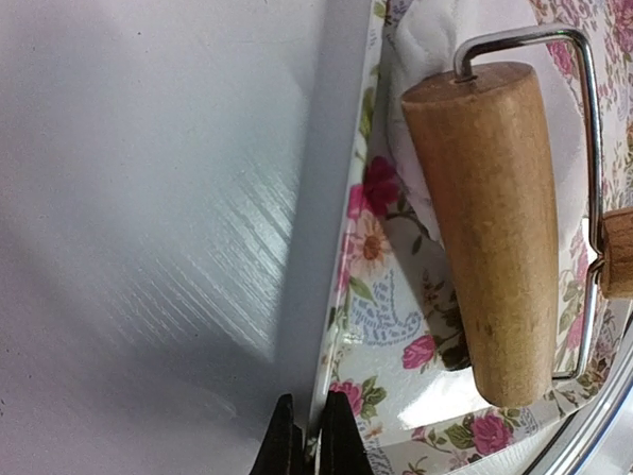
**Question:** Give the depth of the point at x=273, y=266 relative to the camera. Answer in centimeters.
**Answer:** That's 8.6 cm.

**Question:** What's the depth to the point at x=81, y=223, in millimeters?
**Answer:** It's 68 mm away.

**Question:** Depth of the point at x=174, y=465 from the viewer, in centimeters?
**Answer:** It's roughly 8.5 cm from the lens.

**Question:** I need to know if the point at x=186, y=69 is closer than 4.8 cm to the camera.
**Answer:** no

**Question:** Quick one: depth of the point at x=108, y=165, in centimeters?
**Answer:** Looks like 6.9 cm.

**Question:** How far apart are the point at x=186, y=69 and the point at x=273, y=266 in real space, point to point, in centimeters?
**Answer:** Best guess: 5.0 cm.

